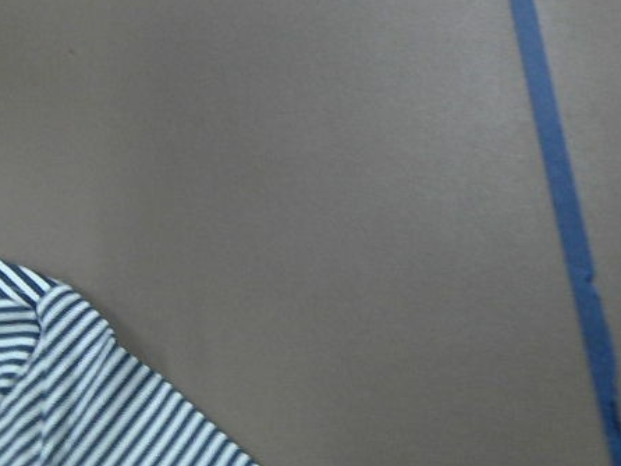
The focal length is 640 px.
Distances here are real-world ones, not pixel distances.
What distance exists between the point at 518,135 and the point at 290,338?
0.123 m

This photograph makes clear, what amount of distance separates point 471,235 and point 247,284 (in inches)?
3.66

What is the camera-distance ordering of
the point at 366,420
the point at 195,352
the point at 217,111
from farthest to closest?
the point at 217,111
the point at 195,352
the point at 366,420

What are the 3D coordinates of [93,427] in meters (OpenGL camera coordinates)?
(-0.088, -0.079, -0.261)

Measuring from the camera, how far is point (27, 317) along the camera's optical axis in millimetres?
282

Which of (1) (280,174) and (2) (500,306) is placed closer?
(2) (500,306)

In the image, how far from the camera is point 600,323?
0.234 meters

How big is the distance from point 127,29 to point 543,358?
242 millimetres

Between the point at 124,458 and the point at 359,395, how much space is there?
0.098 metres

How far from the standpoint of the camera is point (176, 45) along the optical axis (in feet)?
1.012

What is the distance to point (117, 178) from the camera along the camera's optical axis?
0.968ft

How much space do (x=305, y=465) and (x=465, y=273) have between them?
95 mm

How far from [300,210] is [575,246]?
4.30 inches

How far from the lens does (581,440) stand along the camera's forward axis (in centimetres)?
22.5

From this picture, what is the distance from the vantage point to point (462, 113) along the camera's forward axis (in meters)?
0.268

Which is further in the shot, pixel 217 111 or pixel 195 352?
pixel 217 111

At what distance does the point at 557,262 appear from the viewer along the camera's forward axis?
0.243 meters

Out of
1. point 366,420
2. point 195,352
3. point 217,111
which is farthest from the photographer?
point 217,111

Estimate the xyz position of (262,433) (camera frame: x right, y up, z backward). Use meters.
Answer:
(-0.019, -0.078, -0.249)

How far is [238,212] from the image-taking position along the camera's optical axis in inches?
10.93

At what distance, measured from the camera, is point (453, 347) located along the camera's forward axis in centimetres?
24.3

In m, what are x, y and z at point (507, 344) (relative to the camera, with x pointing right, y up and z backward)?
(0.073, -0.041, -0.239)
